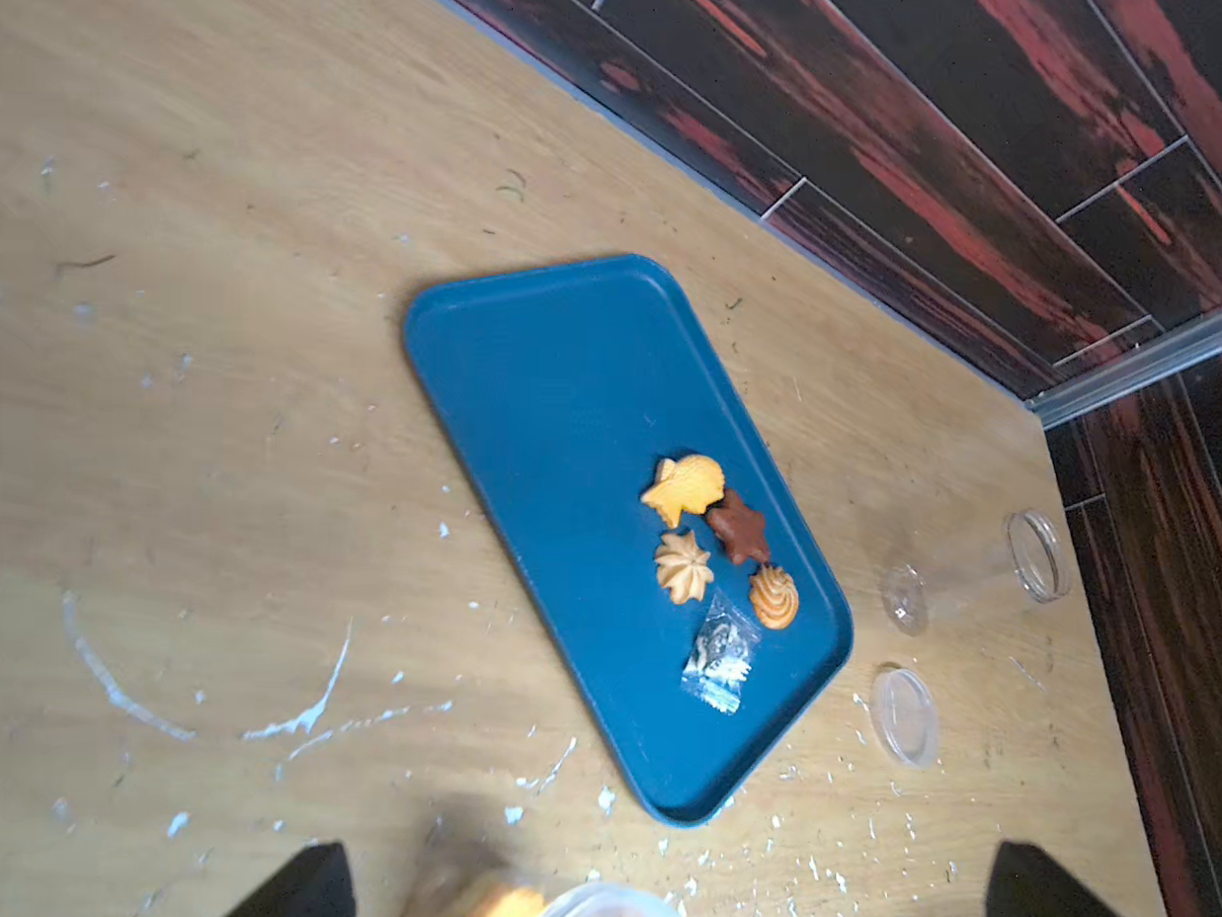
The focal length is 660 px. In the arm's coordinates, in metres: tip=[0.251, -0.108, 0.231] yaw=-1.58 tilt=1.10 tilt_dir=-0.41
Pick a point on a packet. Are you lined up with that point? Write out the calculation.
Packet: at (719, 665)
Where the gripper would land if it went straight down: (301, 879)
Gap right in the picture ≈ 0.201 m
Gap up in the picture ≈ 0.104 m
Picture right, in the arm's axes = (cos(yaw), sin(yaw)) = (cos(-1.58), sin(-1.58)) = (-0.009, -1.000)
Picture up, in the arm's axes = (-sin(yaw), cos(yaw)) = (1.000, -0.009)
Move = gap right × picture right + gap up × picture up = 0.201 × (-0.009, -1.000) + 0.104 × (1.000, -0.009) = (0.102, -0.202) m
Target = tip + move = (0.251, -0.108) + (0.102, -0.202) = (0.353, -0.310) m
Length of the move = √(0.102² + (-0.202)²) = 0.226 m
Lined up (within 0.02 m)? 0.226 ≥ 0.02, so no
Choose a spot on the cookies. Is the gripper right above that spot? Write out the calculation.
Cookies: at (739, 530)
Where the gripper would land if it went straight down: (301, 879)
Gap right in the picture ≈ 0.216 m
Gap up in the picture ≈ 0.189 m
Picture right, in the arm's axes = (cos(yaw), sin(yaw)) = (cos(-1.58), sin(-1.58)) = (-0.009, -1.000)
Picture up, in the arm's axes = (-sin(yaw), cos(yaw)) = (1.000, -0.009)
Move = gap right × picture right + gap up × picture up = 0.216 × (-0.009, -1.000) + 0.189 × (1.000, -0.009) = (0.187, -0.218) m
Target = tip + move = (0.251, -0.108) + (0.187, -0.218) = (0.438, -0.326) m
Length of the move = √(0.187² + (-0.218)²) = 0.287 m
Lined up (within 0.02 m)? 0.287 ≥ 0.02, so no
